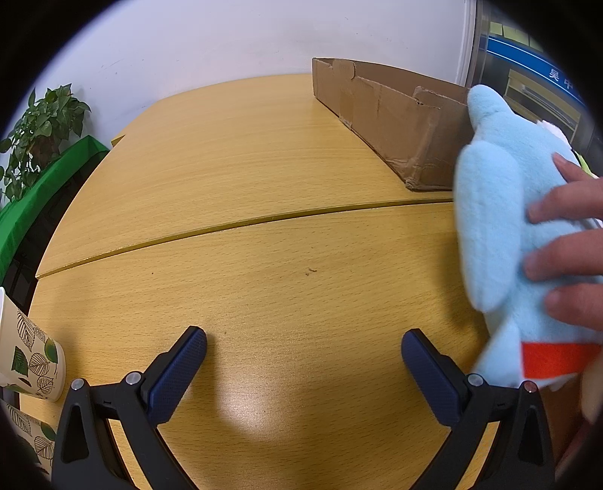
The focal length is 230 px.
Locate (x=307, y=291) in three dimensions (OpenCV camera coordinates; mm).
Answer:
(3, 19, 149)

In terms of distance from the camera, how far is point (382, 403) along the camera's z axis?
3.97 inches

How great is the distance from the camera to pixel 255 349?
124mm

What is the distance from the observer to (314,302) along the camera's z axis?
144 mm

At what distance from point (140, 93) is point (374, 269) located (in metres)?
1.00

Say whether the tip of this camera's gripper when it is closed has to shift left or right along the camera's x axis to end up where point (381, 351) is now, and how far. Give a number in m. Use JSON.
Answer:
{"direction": "right", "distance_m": 0.045}

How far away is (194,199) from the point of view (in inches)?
7.95

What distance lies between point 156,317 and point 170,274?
0.04m

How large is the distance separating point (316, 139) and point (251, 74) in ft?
2.20

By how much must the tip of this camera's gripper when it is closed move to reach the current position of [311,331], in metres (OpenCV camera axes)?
(0.006, 0.006, 0.001)

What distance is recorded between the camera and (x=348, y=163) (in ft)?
0.76

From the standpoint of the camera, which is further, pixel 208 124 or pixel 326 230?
pixel 208 124

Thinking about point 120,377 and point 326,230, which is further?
point 326,230

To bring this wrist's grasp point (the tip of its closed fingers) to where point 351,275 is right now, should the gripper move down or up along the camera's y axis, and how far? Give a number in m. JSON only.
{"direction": "up", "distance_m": 0.025}

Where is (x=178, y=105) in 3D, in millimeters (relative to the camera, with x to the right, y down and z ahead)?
(-342, -427, 464)

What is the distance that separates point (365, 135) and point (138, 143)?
0.40m

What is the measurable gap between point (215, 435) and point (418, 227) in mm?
208

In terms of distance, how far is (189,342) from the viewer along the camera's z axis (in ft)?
0.31

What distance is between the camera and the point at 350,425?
0.10 metres

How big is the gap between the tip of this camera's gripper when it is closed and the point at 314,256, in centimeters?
5.1

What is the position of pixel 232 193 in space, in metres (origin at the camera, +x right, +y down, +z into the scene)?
(-0.066, -0.063, 0.204)

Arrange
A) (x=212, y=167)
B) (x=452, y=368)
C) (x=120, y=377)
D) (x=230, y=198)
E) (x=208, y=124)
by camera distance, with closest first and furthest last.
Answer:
(x=452, y=368) < (x=120, y=377) < (x=230, y=198) < (x=212, y=167) < (x=208, y=124)

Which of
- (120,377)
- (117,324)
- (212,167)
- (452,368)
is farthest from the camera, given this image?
(212,167)

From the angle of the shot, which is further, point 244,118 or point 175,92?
point 175,92

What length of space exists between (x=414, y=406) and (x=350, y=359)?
48mm

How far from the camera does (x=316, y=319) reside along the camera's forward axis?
0.14 m

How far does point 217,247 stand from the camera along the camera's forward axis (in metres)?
0.17
